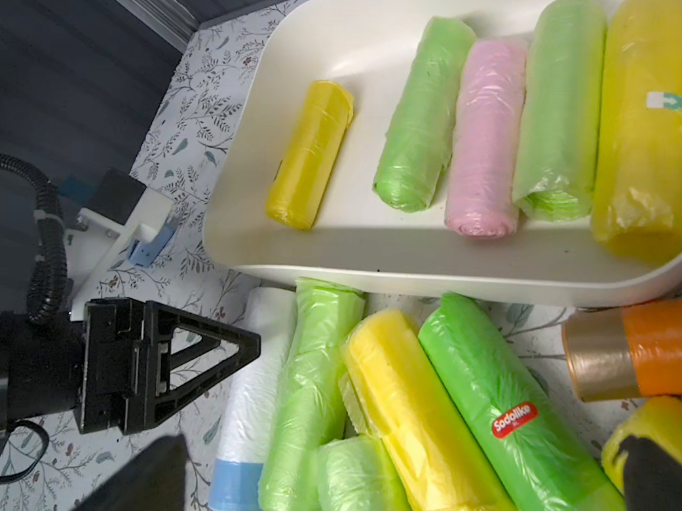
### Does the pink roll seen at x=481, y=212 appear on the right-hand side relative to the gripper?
Yes

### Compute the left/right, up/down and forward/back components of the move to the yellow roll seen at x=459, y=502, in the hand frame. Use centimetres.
Right by 3 cm, down by 13 cm and forward by 8 cm

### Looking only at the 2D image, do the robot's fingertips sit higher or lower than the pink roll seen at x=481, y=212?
Lower

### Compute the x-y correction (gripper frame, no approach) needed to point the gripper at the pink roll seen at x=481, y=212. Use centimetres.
Right by 5 cm and down by 4 cm

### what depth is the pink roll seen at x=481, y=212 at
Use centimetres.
~28 cm

